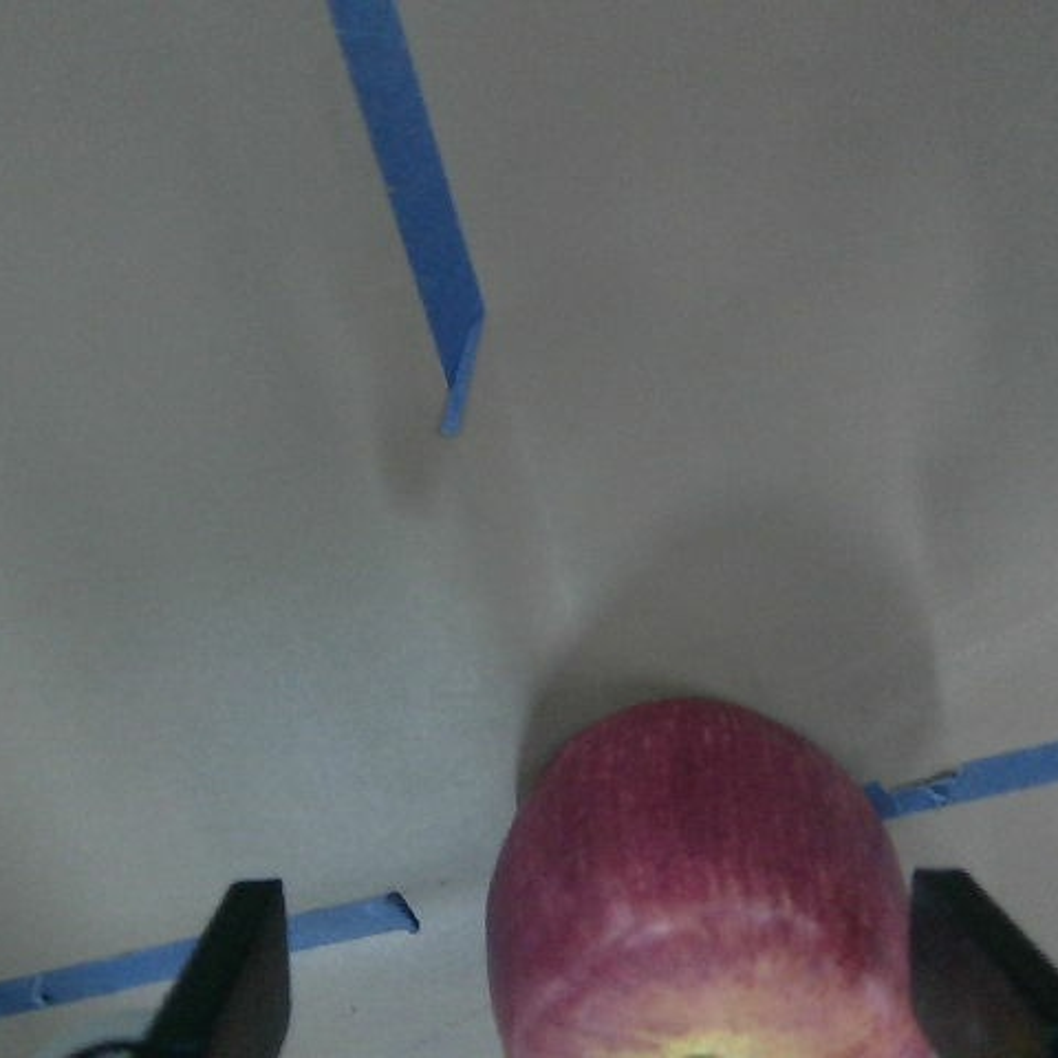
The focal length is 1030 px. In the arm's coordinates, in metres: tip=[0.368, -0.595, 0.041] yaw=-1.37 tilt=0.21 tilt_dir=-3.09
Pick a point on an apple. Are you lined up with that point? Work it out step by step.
Apple: pixel (699, 893)
Spot straight below the gripper: (591, 897)
Offset right in the picture ≈ 0.016 m
Offset up in the picture ≈ 0.007 m
Picture right, in the arm's axes = (cos(yaw), sin(yaw)) = (cos(-1.37), sin(-1.37)) = (0.199, -0.980)
Picture up, in the arm's axes = (-sin(yaw), cos(yaw)) = (0.980, 0.199)
Move = offset right · picture right + offset up · picture up = 0.016 · (0.199, -0.980) + 0.007 · (0.980, 0.199) = (0.010, -0.014) m
New position = tip + move = (0.368, -0.595) + (0.010, -0.014) = (0.378, -0.609) m
Length of the move = √(0.010² + (-0.014)²) = 0.017 m
Lined up (within 0.02 m)? 0.017 < 0.02, so yes
